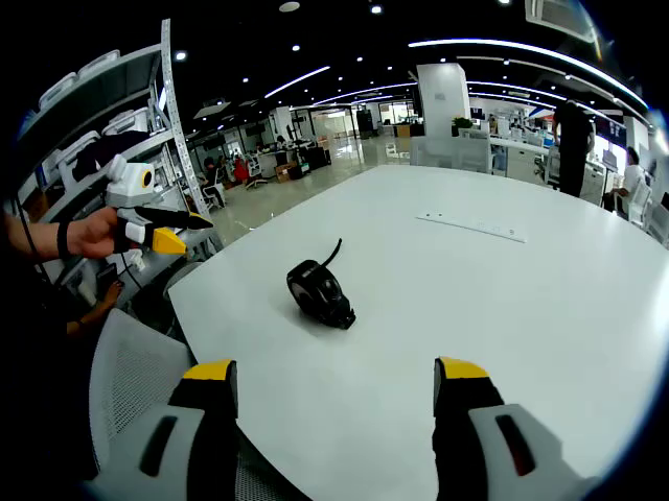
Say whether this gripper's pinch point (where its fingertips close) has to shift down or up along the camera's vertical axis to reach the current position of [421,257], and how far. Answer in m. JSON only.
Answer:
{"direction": "up", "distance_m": 0.062}

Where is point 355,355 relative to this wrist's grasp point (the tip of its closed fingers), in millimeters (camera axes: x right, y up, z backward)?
(19, -66, -143)

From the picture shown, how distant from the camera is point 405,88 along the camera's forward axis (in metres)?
4.46

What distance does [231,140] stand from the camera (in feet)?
16.17

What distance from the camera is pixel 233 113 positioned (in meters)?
4.55

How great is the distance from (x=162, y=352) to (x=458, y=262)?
0.55 m

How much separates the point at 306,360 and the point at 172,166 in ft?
4.88

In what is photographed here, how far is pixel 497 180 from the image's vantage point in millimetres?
724

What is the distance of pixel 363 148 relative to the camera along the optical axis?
483.4 cm

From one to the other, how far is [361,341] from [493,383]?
189 mm

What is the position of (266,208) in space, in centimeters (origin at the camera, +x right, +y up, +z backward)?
(-107.0, 73.4, -310.2)

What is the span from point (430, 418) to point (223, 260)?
1.938ft

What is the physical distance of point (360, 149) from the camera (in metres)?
4.83

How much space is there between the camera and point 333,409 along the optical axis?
20.9 centimetres

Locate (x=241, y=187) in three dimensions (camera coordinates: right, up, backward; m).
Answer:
(-2.326, 1.703, -4.799)

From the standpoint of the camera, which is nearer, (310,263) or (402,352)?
(402,352)

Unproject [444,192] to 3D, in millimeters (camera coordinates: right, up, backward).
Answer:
(364, 223, -671)

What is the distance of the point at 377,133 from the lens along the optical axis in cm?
514.5

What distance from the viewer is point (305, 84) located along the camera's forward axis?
14.122 ft

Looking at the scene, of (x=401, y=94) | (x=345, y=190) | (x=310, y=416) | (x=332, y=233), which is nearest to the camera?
(x=310, y=416)

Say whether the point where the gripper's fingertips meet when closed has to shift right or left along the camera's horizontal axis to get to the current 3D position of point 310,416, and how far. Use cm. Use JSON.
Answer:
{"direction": "left", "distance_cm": 3.5}

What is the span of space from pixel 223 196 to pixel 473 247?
14.163ft

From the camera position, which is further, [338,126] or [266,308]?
[338,126]

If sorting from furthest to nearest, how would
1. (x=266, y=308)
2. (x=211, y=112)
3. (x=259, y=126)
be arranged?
(x=259, y=126), (x=211, y=112), (x=266, y=308)

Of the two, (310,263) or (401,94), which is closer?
(310,263)

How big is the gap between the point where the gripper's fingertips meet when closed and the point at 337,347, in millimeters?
171

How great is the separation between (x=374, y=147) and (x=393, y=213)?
4855 mm
